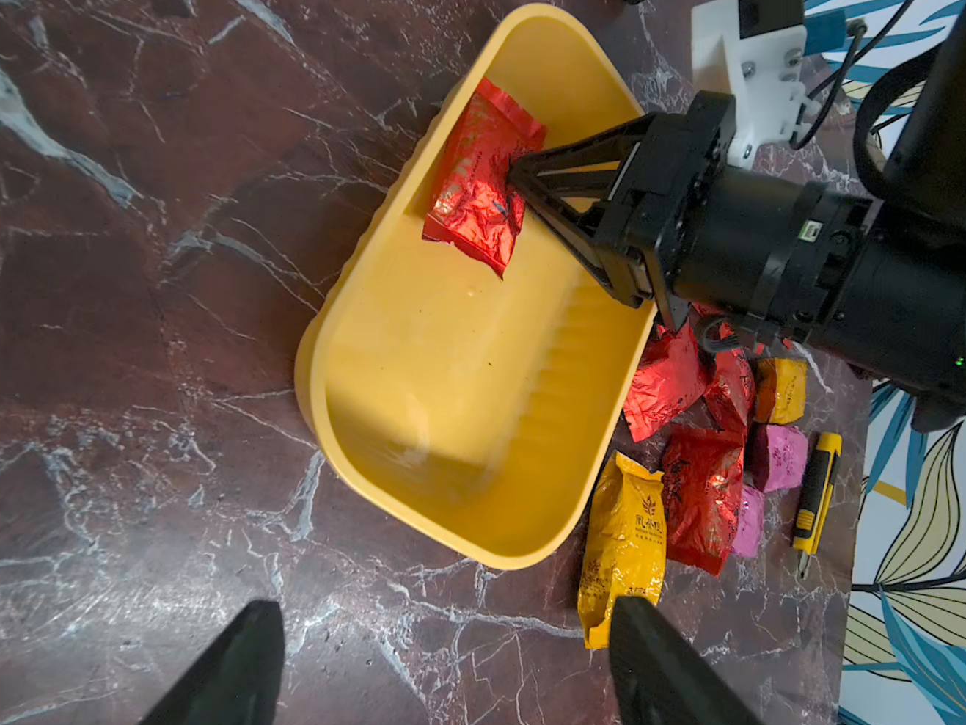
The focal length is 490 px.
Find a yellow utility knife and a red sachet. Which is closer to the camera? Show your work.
Yellow utility knife: pixel (816, 494), depth ≈ 52.9 cm
Red sachet: pixel (478, 210), depth ≈ 26.2 cm
Comparison: 26.2 < 52.9
Closer: red sachet
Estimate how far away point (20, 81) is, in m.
0.18
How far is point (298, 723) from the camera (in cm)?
23.9
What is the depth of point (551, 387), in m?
0.31
